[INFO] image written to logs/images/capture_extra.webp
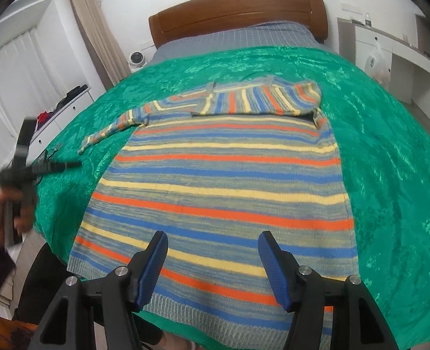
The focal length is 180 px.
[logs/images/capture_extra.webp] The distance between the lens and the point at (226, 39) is 122.8 cm.
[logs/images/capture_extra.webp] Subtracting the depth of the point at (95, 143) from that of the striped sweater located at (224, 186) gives -20.9 cm.
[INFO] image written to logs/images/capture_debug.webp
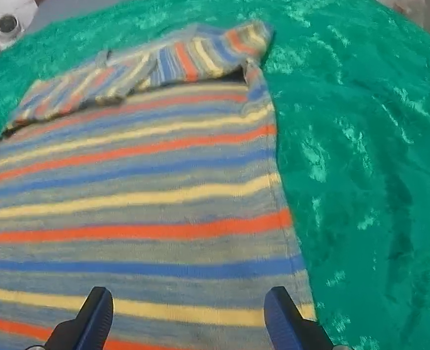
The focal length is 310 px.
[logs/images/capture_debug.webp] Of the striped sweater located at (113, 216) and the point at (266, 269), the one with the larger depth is the striped sweater located at (113, 216).
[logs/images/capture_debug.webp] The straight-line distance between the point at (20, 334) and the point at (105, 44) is 58.5 cm.
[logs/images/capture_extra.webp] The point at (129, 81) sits 100.8 cm from the camera.
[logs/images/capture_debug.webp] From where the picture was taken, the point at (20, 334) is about 16.5 cm away.
